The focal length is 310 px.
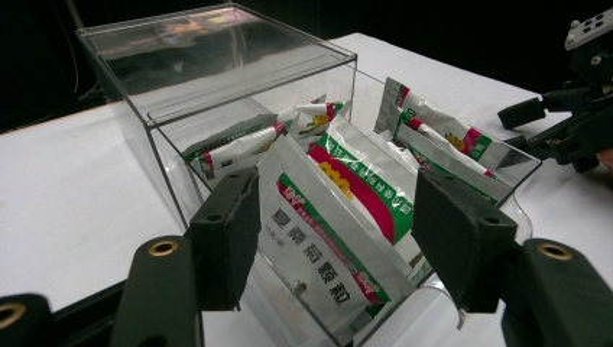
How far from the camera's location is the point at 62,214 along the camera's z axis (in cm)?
25.9

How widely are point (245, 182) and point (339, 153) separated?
0.230 feet

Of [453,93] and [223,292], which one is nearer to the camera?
[223,292]

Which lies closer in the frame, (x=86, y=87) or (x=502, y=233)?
(x=502, y=233)

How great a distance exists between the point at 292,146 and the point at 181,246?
0.058 meters

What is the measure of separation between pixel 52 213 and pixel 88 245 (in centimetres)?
5.6

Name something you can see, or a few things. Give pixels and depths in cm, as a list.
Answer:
- lid (210, 58): 29.0 cm

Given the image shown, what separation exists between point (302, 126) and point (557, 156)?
0.678 feet

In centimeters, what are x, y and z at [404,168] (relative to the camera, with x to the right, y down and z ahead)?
(4.5, -0.3, 14.4)

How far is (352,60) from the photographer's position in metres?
0.230

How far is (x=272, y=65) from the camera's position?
277 mm

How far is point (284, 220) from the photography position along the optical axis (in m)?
0.124

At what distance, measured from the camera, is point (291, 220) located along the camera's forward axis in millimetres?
122

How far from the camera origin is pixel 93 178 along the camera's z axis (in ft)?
0.958

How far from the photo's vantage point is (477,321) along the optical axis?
196mm

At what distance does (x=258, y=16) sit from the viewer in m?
0.308

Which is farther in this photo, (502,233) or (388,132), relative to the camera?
(388,132)

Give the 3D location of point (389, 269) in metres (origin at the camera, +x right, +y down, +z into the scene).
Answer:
(0.028, 0.033, 0.107)
